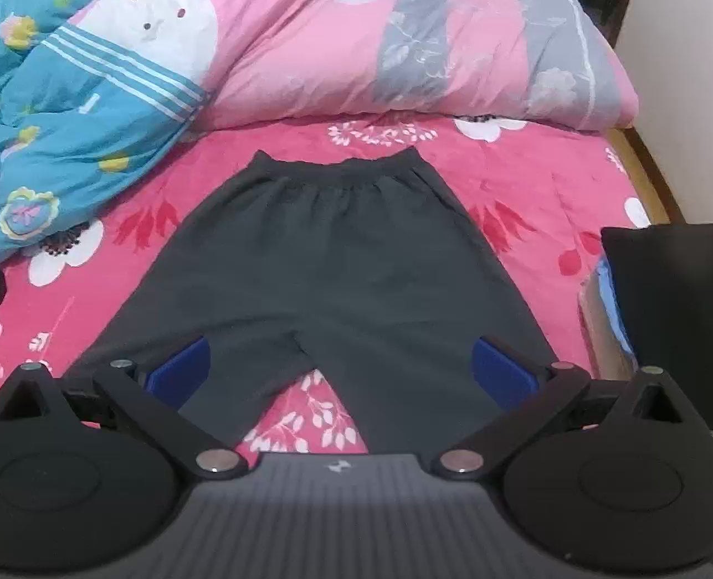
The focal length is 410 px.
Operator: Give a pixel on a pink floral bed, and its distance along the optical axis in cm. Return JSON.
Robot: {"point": [543, 178], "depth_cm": 67}
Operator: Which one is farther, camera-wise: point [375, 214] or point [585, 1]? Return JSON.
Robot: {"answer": "point [585, 1]"}
